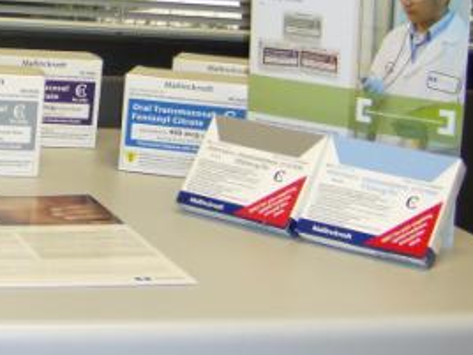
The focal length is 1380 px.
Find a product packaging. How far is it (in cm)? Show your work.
Position in the image: (382, 200)
Endpoints: (306, 196), (454, 203)
Size in pixels = √((454 − 306)² + (203 − 196)²) = 148 px
Real size ≈ 11.7 cm
Depth = focal length × real size ÷ size in pixels = 1380 × 11.7 ÷ 148 = 109.1 cm
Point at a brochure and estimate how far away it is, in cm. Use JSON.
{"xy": [20, 242], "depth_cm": 105.3}
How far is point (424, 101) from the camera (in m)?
1.131
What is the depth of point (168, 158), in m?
1.299
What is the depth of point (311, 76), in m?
1.173
